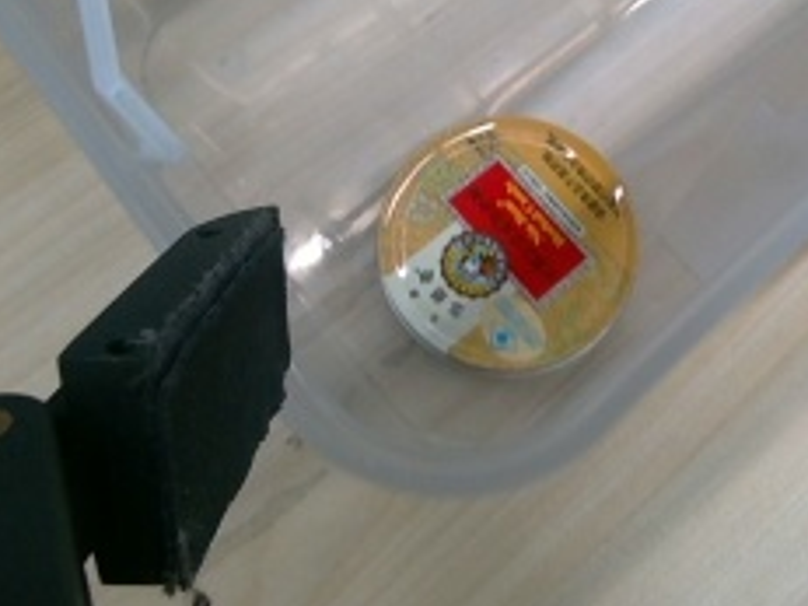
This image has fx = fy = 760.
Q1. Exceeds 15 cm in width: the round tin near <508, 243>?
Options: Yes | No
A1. No

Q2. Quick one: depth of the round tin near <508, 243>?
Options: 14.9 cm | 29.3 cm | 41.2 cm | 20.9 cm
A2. 20.9 cm

